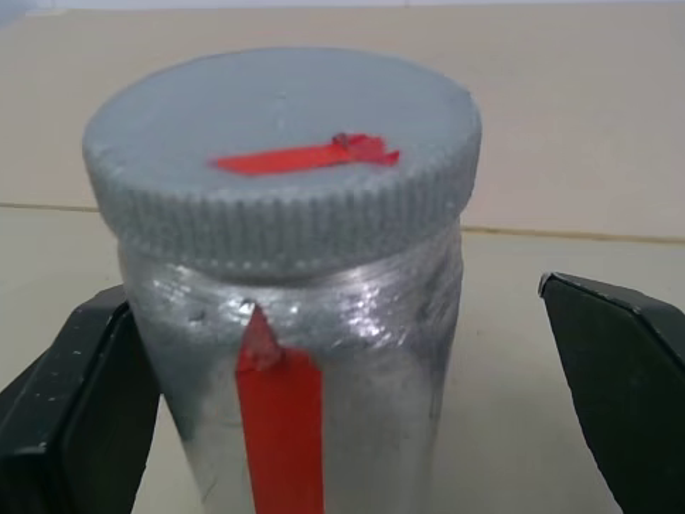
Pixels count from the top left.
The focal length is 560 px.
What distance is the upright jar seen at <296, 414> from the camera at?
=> 0.064 m
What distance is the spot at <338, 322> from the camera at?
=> 0.060 m
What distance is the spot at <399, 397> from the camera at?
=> 0.071 m
